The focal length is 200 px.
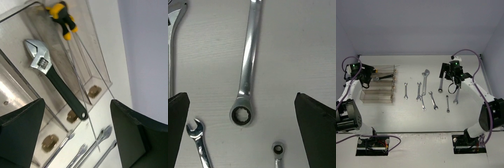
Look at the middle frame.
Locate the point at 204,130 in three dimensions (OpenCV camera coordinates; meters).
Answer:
(-0.074, 0.072, 0.307)

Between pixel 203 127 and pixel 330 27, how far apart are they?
0.237 m

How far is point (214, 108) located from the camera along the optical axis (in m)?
0.304

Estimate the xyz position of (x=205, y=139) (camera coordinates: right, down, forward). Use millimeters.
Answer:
(-72, 86, 308)

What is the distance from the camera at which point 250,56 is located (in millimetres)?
291

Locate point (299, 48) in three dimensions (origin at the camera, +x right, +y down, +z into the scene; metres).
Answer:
(0.068, -0.051, 0.283)

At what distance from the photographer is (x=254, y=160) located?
29.9cm

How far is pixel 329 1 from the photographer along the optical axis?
27.4 centimetres

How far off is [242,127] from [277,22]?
0.534 ft

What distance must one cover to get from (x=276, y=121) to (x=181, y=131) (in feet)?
0.589

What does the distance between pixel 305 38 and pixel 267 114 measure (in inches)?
4.80

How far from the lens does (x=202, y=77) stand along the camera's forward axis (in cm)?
30.4

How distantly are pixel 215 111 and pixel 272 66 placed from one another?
110 mm

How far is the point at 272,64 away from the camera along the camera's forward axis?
0.289 metres

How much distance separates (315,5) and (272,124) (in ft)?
0.592

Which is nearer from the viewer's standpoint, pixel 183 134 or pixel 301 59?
pixel 301 59

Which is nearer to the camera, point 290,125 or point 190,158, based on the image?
point 290,125

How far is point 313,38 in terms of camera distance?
0.917 ft

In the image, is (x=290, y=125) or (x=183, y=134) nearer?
(x=290, y=125)

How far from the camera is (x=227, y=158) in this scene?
1.000 ft

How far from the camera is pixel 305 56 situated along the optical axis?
28.2 centimetres
